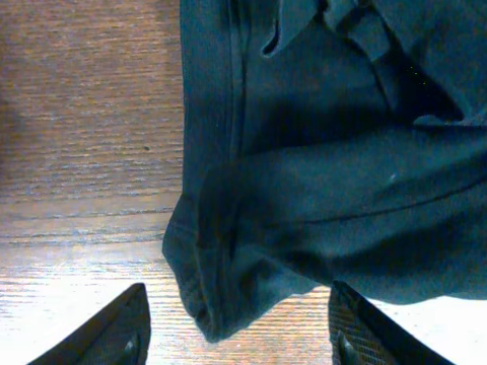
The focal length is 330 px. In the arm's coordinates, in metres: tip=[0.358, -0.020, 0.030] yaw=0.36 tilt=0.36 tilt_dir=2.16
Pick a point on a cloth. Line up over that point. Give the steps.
Cloth: at (374, 112)
Going straight down, the gripper lands at: (246, 258)
Offset right in the picture ≈ 0.047 m
Offset up in the picture ≈ 0.058 m
Picture right, in the arm's axes = (cos(yaw), sin(yaw)) = (cos(0.36), sin(0.36)) = (0.936, 0.352)
Picture up, in the arm's axes = (-sin(yaw), cos(yaw)) = (-0.352, 0.936)
Move = offset right * picture right + offset up * picture up = 0.047 * (0.936, 0.352) + 0.058 * (-0.352, 0.936) = (0.024, 0.071) m
Goal = tip + move = (0.358, -0.020) + (0.024, 0.071) = (0.382, 0.051) m
Length of the move = sqrt(0.024^2 + 0.071^2) = 0.075 m
Lined up before the move (within 0.02 m)? 0.075 >= 0.02, so no
